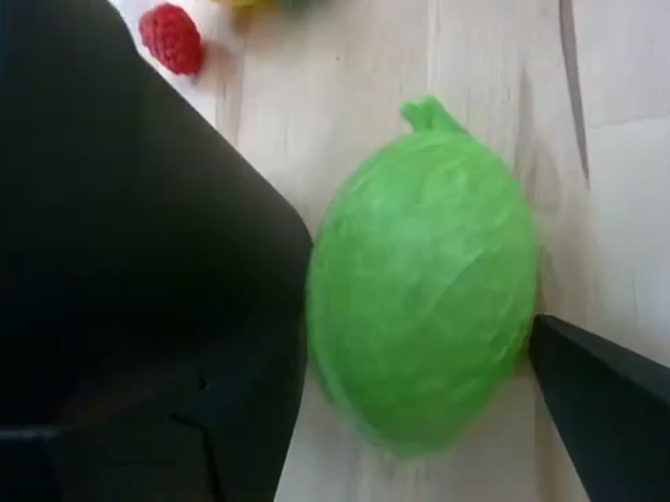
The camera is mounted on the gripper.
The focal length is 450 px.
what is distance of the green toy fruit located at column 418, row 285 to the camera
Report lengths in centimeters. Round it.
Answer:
Around 9cm.
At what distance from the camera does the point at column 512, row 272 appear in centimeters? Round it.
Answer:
Around 9cm.
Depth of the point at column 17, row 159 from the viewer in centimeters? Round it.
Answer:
Around 7cm.
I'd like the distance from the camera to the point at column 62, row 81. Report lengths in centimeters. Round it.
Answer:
Around 8cm.
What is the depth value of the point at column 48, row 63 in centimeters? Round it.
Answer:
Around 8cm.
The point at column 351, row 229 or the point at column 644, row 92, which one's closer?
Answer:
The point at column 351, row 229.
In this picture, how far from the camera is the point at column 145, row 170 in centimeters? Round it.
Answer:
Around 9cm.
